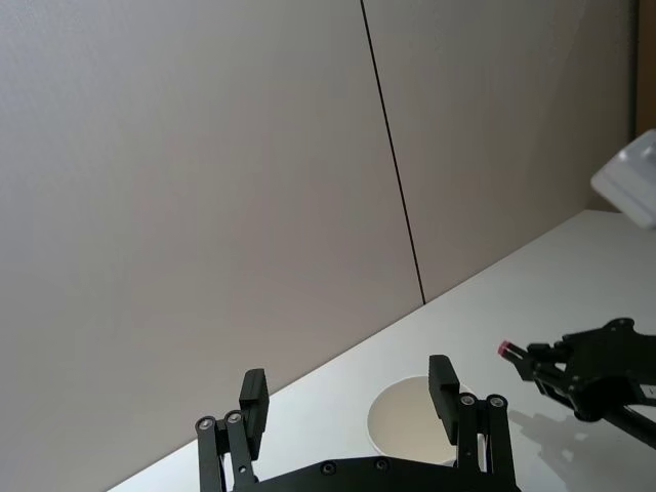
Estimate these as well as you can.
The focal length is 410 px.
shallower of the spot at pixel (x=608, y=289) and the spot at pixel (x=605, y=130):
The spot at pixel (x=608, y=289).
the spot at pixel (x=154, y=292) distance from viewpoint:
17.5 in.
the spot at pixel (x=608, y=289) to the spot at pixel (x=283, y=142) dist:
19.7 in.
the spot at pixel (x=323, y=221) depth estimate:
20.8 in.
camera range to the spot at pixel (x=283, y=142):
19.0 in.
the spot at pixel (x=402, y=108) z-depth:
21.7 in.
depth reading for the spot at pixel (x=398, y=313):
24.4 in.
